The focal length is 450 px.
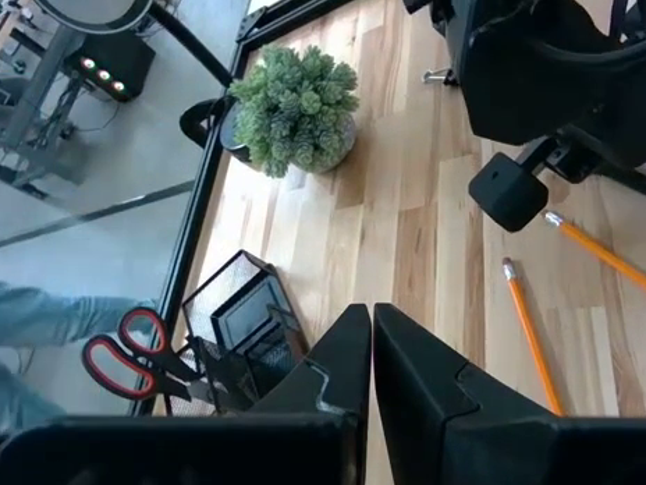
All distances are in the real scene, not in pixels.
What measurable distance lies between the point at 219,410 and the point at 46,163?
11.324ft

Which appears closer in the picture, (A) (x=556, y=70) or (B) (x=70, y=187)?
(A) (x=556, y=70)

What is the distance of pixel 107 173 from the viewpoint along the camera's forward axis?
309.6 cm

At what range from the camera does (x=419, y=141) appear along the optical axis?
0.490m

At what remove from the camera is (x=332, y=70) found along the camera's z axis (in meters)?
0.480

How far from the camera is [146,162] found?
2.818m

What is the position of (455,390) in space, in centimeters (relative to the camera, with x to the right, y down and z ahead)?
(1.9, 2.1, 6.3)

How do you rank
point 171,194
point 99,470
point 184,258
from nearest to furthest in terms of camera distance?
point 99,470
point 184,258
point 171,194

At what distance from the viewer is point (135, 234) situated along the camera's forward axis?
251.6cm

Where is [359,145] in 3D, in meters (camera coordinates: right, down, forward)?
(0.045, -0.116, 0.542)

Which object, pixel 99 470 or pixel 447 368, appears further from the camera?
pixel 447 368

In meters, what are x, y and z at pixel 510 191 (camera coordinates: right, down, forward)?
(0.115, -0.031, 0.273)

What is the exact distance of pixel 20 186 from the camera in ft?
11.320

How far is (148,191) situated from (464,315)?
2.550 metres

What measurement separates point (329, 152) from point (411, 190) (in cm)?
9.5

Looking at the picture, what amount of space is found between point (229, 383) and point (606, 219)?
0.349 metres

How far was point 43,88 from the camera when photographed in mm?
3101

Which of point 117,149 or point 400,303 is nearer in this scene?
point 400,303

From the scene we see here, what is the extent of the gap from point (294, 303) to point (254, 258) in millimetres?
73

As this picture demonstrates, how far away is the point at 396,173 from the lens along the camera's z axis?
490 millimetres

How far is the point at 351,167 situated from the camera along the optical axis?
536 mm

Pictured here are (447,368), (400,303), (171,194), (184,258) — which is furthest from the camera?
(171,194)

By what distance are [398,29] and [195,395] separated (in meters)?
0.506
